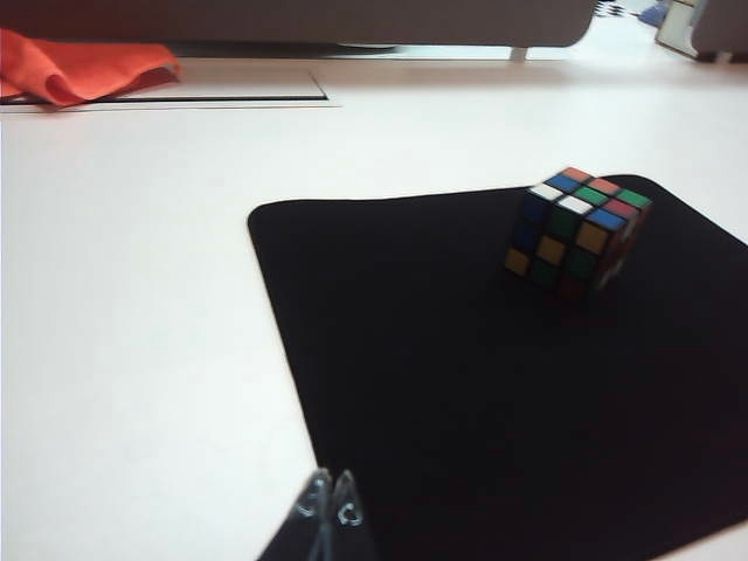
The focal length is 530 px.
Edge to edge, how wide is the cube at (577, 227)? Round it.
roughly 3 in
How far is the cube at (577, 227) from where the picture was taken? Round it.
roughly 12 in
